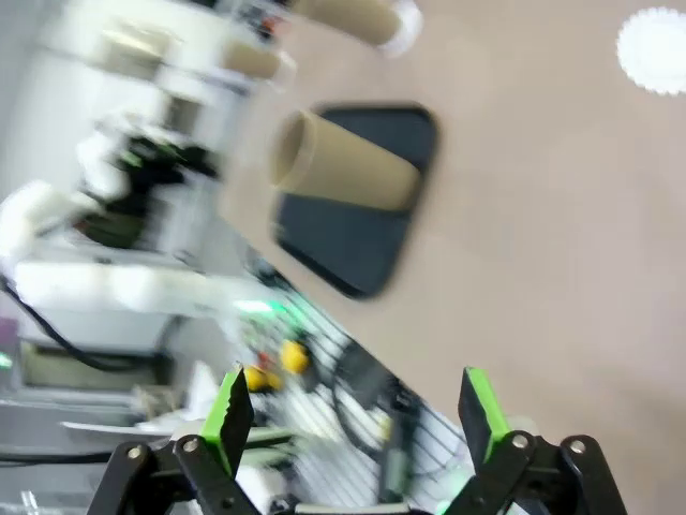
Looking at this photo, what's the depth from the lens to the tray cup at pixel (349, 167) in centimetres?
I'd say 38.3 centimeters.
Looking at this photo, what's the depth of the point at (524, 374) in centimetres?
I'd say 31.5 centimeters.
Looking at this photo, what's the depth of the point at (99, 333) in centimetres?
I'd say 387.5 centimeters.
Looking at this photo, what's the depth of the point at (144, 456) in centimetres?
I'd say 8.2 centimeters.
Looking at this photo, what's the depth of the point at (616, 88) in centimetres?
I'd say 26.1 centimeters.
